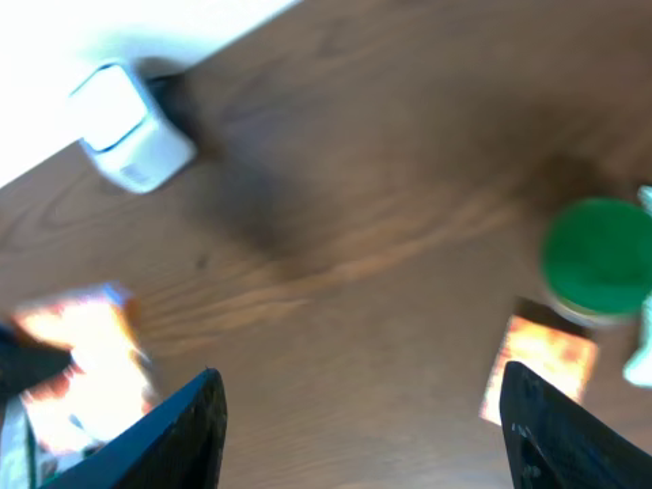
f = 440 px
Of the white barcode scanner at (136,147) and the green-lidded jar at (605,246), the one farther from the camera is the white barcode scanner.
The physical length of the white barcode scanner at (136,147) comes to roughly 13.7 centimetres.
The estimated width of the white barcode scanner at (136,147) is 9.6 centimetres.
